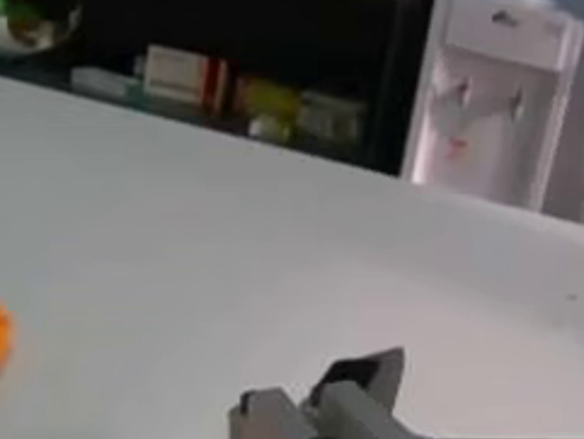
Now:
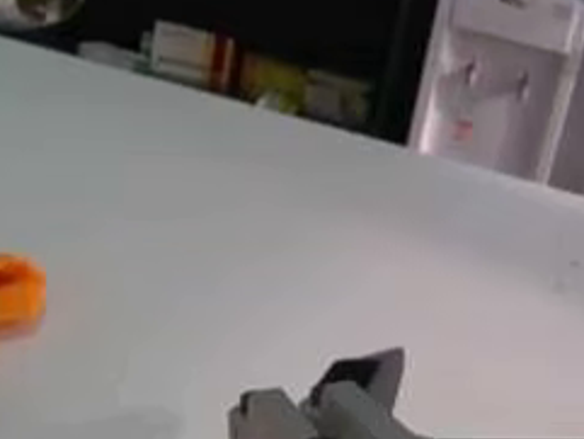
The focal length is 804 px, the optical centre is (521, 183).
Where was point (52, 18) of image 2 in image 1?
[44, 44]
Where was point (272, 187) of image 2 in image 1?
[267, 225]
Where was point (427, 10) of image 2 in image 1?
[420, 30]
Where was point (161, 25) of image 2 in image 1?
[153, 49]
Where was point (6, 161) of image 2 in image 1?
[1, 207]
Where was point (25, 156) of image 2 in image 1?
[20, 201]
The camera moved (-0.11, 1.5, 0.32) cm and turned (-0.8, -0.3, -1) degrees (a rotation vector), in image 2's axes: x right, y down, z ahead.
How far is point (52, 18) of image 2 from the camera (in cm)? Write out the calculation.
In image 1: (44, 44)
Lens distortion: small
With the camera's turn undone = (44, 44) rotated by (0.8, 0.3, 1) degrees = (51, 25)
Shift in y = 25 - 18 = 7 px, too small to triangulate
Depth ≈ 184.3 cm
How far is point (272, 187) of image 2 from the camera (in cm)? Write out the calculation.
In image 1: (267, 225)
Lens distortion: small
With the camera's turn undone = (267, 225) rotated by (0.8, 0.3, 1) degrees = (271, 209)
Shift in y = 209 - 187 = 22 px
Pixels from centre = 209 - 183 = 26 px
Depth = (focal length · move down - pixels from centre · move ahead) / shift = (804 · 1.5 - 26 · 0.32) / 22 = (1206 - 8.32) / 22 = 1197.68 / 22 = 54.4 cm
